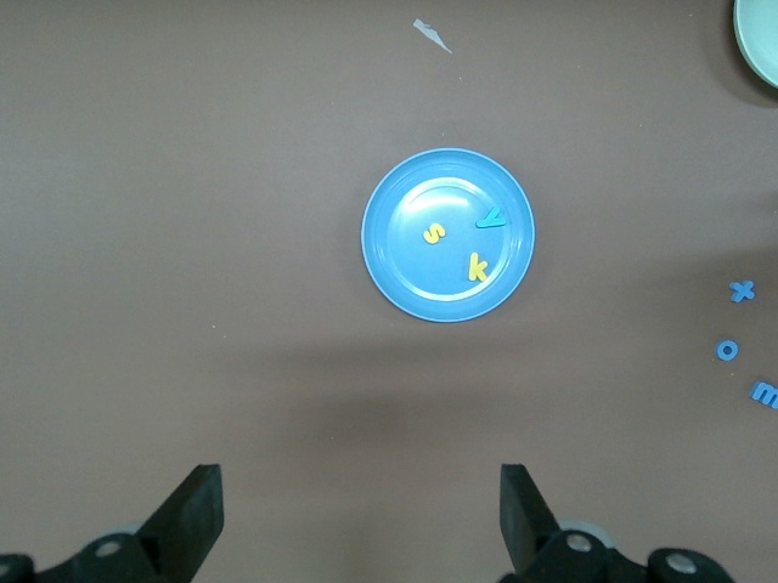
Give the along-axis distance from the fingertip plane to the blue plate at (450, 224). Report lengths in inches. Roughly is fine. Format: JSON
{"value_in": 16}
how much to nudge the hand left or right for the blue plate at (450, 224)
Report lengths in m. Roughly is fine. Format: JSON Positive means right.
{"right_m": 0.08}
